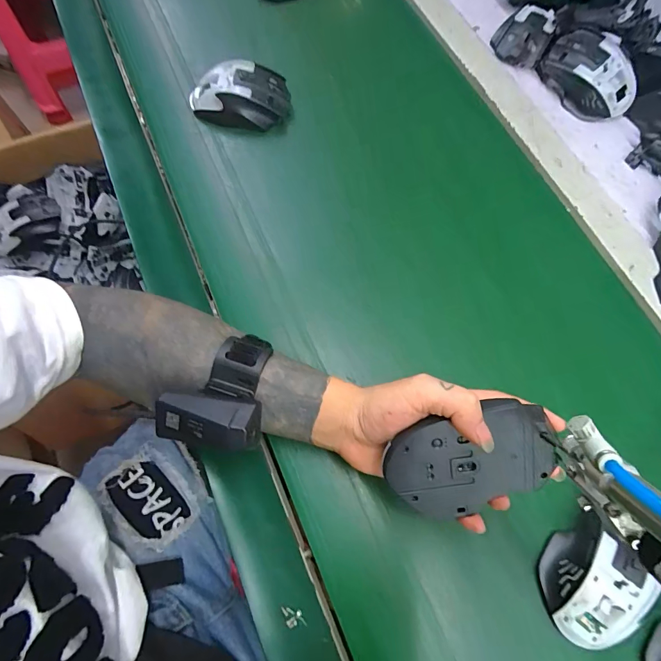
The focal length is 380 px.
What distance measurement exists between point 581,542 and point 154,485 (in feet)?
1.364

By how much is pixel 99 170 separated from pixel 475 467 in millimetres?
721

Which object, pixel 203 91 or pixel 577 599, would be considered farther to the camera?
pixel 203 91

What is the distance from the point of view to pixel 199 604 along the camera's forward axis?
0.391 meters

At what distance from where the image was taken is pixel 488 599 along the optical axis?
0.969ft

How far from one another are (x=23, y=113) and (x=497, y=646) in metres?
2.092

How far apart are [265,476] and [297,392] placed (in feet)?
0.289

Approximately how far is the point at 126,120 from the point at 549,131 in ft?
1.714

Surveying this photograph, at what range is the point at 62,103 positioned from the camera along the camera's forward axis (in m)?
1.382

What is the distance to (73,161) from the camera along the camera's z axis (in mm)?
635

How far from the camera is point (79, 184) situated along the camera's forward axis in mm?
652

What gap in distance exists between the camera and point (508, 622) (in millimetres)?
288

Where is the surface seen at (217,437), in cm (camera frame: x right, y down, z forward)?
(-7.3, 7.0, 24.4)

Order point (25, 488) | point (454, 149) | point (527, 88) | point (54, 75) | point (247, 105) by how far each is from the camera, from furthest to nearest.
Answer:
1. point (54, 75)
2. point (454, 149)
3. point (527, 88)
4. point (247, 105)
5. point (25, 488)

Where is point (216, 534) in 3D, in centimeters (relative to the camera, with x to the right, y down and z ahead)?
(-13.7, 24.6, 45.1)

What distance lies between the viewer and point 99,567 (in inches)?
12.49

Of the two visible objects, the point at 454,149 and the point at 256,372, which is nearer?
the point at 256,372

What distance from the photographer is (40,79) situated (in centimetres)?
132.1

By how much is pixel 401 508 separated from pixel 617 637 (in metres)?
0.177

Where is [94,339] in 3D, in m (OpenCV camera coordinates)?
(-0.173, 0.007, 0.283)

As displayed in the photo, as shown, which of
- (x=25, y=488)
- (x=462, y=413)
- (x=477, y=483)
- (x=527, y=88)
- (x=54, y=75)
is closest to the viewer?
(x=462, y=413)

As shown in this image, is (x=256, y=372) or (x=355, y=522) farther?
(x=355, y=522)

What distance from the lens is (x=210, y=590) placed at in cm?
41.8
